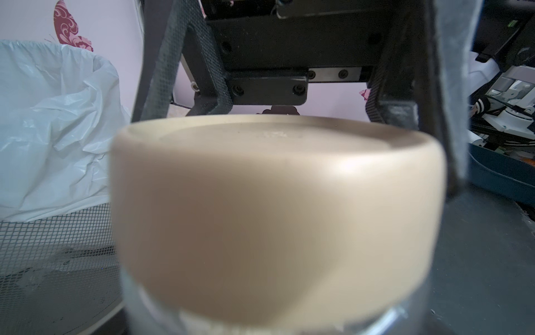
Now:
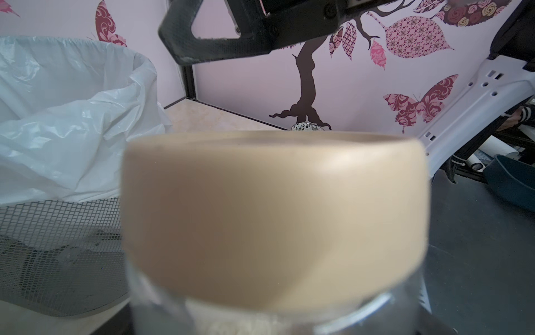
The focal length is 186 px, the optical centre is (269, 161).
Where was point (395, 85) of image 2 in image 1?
hidden
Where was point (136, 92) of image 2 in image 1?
[91, 97]
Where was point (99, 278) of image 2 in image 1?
[69, 299]
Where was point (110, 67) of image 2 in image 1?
[67, 71]
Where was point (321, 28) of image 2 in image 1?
moved
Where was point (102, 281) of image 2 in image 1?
[73, 303]
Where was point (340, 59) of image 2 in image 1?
hidden
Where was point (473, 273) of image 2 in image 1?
[447, 254]
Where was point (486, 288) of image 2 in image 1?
[459, 267]
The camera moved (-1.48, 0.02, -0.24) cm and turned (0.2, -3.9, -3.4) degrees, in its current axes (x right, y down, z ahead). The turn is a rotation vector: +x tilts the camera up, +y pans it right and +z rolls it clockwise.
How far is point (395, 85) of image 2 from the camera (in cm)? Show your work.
Same point in image 1: hidden, so can't triangulate
Depth by eye ≈ 58.7 cm
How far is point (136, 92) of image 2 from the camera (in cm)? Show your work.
Same point in image 1: (91, 97)
Lens distortion: small
With the camera's turn undone = (91, 97) rotated by (-0.2, 3.9, 3.4) degrees = (118, 92)
Shift in x = 118 − 136 = -18 px
Pixels from centre = 118 − 269 = -151 px
Depth = (focal length × move right − pixels from centre × move ahead) / shift = (186 × (-1.48) − (-151) × (-0.24)) / (-18) = (-275.28 − 36.24) / (-18) = -311.52 / (-18) = 17.3 cm
